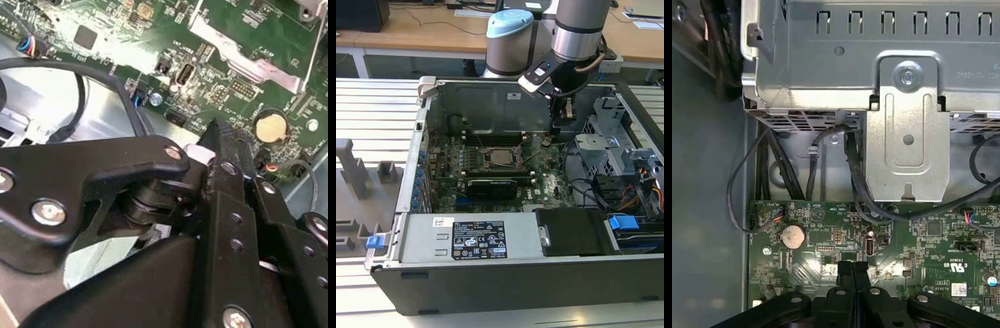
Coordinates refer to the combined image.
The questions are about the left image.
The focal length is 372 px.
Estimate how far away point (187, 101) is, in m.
0.229
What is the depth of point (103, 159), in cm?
9.3
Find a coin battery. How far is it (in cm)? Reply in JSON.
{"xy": [271, 126], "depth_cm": 23.2}
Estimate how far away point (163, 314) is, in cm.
6.5
